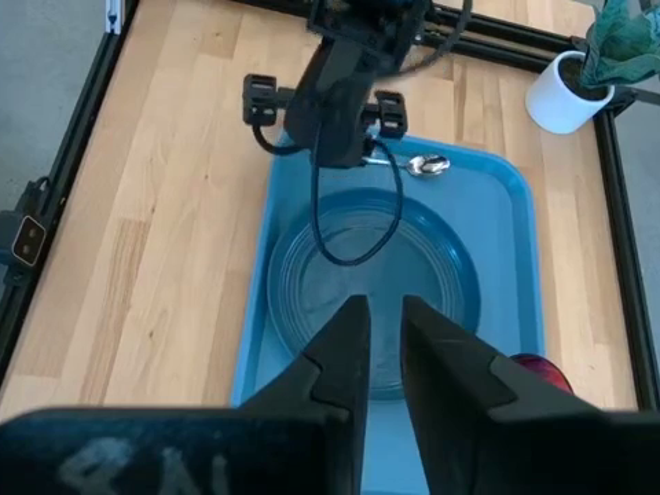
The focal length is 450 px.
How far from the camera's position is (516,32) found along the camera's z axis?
72.7cm

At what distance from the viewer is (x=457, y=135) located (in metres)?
0.65

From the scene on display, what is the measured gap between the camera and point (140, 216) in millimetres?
512

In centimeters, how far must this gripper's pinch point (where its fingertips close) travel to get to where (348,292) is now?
41.3

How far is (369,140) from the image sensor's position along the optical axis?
1.470 feet

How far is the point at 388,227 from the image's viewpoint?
1.832ft

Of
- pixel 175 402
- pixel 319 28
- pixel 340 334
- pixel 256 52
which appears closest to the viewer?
pixel 340 334

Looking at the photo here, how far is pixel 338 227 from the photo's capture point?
545mm

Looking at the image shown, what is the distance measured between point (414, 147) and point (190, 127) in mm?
295

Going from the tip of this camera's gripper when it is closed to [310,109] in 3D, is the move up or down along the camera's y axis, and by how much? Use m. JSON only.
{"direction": "up", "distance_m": 0.130}

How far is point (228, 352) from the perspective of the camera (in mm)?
476

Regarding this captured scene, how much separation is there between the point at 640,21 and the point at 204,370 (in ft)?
2.21

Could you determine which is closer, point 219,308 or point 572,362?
point 219,308

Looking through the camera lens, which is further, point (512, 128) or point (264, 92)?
point (512, 128)

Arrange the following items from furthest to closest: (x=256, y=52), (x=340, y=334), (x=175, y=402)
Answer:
(x=256, y=52), (x=175, y=402), (x=340, y=334)

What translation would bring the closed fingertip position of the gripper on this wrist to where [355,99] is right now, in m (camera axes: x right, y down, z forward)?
(0.010, -0.136, 0.247)

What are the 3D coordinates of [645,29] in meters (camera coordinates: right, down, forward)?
(0.399, -0.276, 0.559)

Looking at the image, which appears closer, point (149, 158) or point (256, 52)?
point (149, 158)

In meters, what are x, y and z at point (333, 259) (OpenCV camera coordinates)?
(0.004, 0.014, 0.526)

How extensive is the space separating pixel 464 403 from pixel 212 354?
0.44m

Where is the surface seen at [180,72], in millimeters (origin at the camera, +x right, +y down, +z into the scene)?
(-201, -236, 597)

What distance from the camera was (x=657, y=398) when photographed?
0.54 meters

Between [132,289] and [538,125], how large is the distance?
0.62 meters

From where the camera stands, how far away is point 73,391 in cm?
43.3

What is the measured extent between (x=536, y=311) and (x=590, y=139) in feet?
1.10

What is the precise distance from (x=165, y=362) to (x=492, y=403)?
17.85 inches

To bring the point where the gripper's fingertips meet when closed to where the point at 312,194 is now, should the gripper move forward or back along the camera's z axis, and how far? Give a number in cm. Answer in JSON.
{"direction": "forward", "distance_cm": 36.4}
